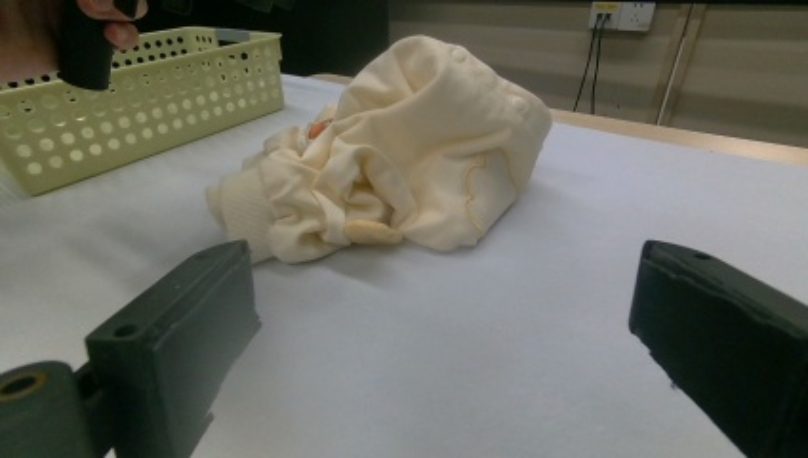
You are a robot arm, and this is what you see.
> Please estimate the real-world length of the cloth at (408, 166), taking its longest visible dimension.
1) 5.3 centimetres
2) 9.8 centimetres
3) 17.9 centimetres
3)
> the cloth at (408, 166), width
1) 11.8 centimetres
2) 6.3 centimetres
1)
